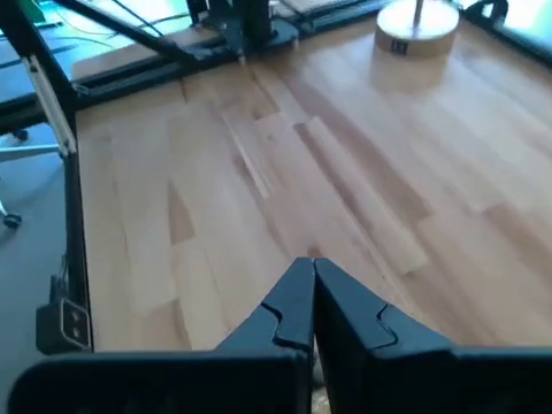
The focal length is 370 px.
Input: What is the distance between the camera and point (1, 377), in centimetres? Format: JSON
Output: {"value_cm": 122.7}
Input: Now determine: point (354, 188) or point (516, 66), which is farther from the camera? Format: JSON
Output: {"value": "point (516, 66)"}
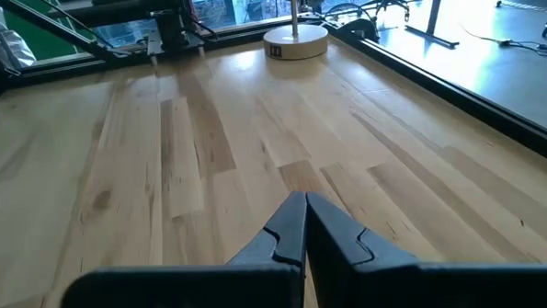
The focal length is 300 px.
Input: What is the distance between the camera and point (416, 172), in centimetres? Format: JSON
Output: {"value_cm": 32.0}
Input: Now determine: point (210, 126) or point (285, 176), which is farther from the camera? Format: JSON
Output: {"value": "point (210, 126)"}
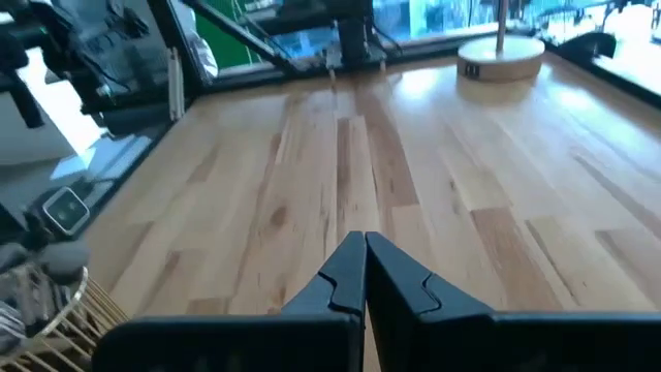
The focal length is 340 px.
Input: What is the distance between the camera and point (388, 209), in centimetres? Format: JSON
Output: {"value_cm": 35.3}
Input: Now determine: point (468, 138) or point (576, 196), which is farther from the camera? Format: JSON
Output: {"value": "point (468, 138)"}
